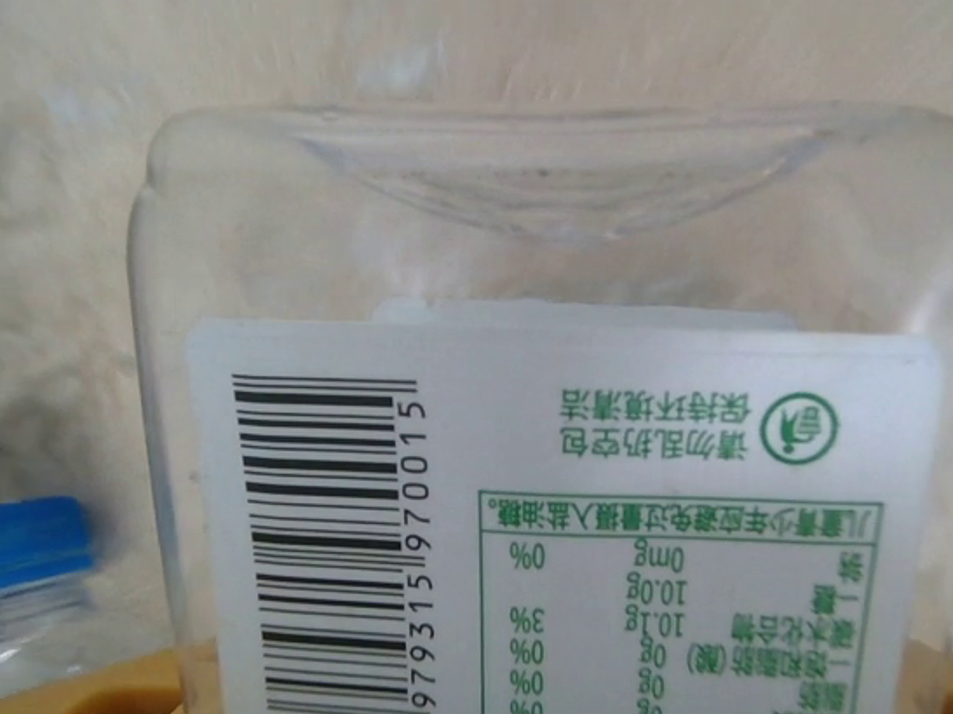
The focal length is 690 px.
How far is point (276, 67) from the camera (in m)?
0.147
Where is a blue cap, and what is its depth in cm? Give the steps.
Location: (40, 535)
Endpoints: (32, 499), (44, 579)
Span in the image = √((44 − 32)² + (579 − 499)²) = 81 px
Actual span ≈ 1.7 cm
Distance = focal length × actual span / span in the image = 690 × 1.7 / 81 = 14.5 cm
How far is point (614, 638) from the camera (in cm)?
5.1
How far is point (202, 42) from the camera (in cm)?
14.8
